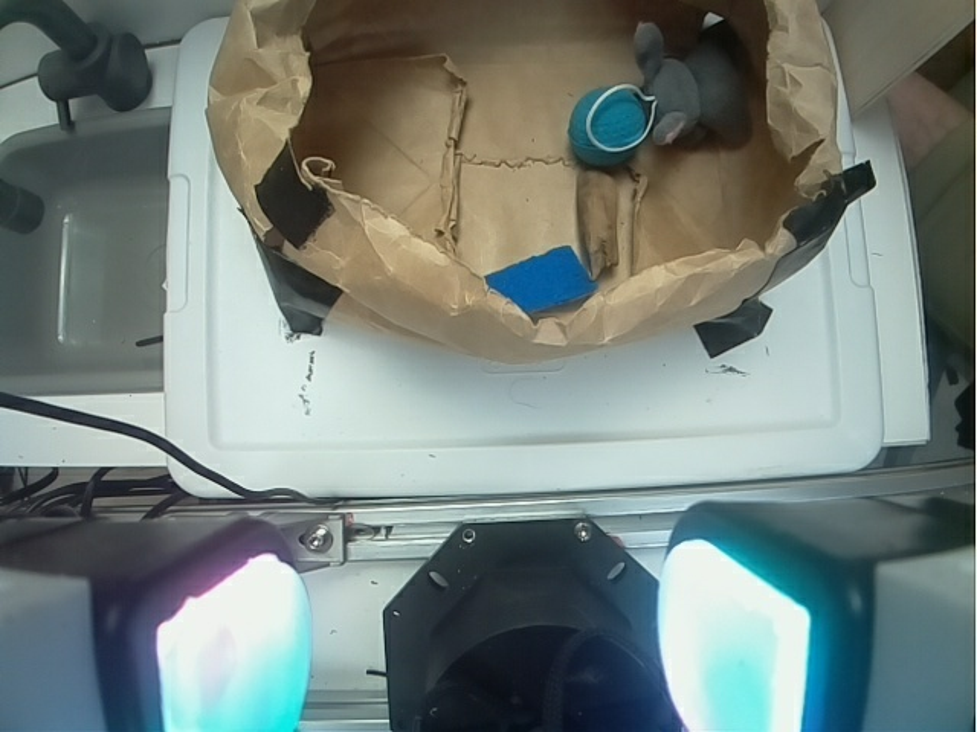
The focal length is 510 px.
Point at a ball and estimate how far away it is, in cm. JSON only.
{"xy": [608, 121], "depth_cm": 25.0}
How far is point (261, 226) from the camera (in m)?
0.179
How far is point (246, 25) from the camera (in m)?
0.181
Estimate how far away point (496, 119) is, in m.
0.288
